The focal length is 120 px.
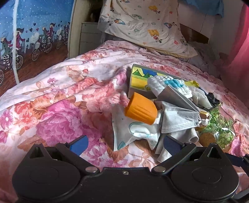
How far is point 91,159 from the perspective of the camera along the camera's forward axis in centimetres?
16.3

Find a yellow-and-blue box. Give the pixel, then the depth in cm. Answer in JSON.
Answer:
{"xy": [138, 78], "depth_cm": 48.5}

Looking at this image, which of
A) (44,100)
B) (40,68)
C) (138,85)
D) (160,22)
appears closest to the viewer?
(44,100)

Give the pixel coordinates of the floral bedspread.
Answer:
(65, 87)

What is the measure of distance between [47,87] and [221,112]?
52.3 cm

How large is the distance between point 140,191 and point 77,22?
1.679m

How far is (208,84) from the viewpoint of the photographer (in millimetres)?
736

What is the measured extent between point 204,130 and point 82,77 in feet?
1.297

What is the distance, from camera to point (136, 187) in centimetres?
4.7

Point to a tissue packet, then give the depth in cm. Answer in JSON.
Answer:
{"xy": [132, 132], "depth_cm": 18.1}

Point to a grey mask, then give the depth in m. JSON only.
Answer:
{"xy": [179, 120], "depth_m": 0.194}

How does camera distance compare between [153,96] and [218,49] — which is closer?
[153,96]

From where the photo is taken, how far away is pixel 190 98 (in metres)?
0.309

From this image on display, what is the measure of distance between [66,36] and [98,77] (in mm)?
1051

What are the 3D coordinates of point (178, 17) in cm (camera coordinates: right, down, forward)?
(68.3, -118.8, 107.0)

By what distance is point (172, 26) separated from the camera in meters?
1.033

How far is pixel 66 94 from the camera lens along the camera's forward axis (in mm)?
253

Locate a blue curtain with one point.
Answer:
(35, 31)

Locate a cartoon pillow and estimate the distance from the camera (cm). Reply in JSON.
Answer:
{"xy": [144, 23], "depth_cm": 101.7}

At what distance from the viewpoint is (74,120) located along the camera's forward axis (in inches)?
8.75

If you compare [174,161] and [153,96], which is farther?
[153,96]

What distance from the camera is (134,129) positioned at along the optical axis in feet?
0.596

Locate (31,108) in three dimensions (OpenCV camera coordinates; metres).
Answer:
(-0.183, 0.001, 0.169)
